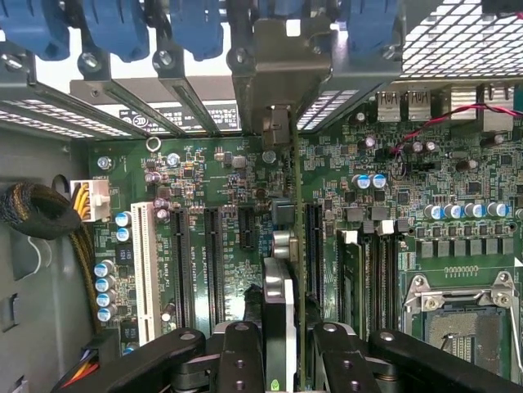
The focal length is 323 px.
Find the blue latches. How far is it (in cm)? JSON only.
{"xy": [197, 25], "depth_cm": 7.6}
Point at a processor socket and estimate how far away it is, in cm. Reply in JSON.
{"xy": [466, 319], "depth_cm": 20.4}
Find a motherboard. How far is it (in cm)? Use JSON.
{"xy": [203, 173], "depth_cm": 19.7}
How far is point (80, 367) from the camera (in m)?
0.170
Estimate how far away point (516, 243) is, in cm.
20.4
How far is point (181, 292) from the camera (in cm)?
19.8
